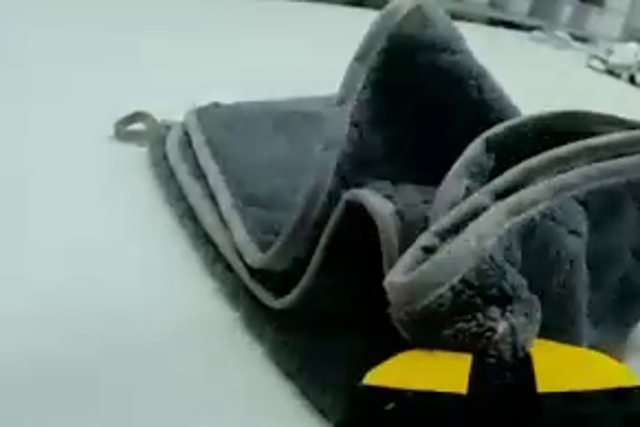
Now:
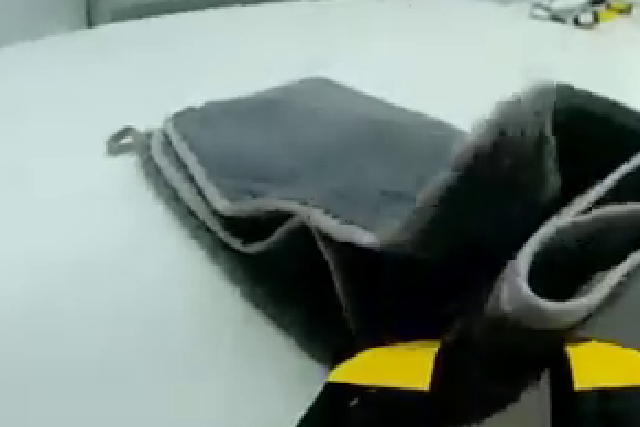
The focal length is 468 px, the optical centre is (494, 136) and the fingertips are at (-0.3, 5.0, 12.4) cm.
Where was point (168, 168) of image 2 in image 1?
[182, 169]
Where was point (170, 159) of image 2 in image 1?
[187, 161]
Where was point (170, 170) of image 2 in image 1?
[184, 172]
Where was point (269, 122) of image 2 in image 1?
[303, 135]
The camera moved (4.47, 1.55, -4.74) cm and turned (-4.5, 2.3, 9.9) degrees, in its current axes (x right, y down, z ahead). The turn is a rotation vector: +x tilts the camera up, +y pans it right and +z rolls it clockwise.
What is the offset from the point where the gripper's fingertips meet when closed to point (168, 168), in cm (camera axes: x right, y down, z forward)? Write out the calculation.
Match in image 1: (182, 169)
Lens distortion: too large to triangulate
Estimated depth ≈ 22.7 cm
Right of the camera ≈ -19.3 cm
Down from the camera ≈ 1.9 cm
Offset = (right, down, depth) - fingertips = (-19.3, 1.9, 22.7) - (-0.3, 5.0, 12.4) = (-19.0, -3.1, 10.3) cm
Between the fingers? no
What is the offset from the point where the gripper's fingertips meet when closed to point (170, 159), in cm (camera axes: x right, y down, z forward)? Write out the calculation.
Match in image 1: (187, 161)
Lens distortion: too large to triangulate
Estimated depth ≈ 23.7 cm
Right of the camera ≈ -19.9 cm
Down from the camera ≈ 1.4 cm
Offset = (right, down, depth) - fingertips = (-19.9, 1.4, 23.7) - (-0.3, 5.0, 12.4) = (-19.6, -3.6, 11.3) cm
Between the fingers? no
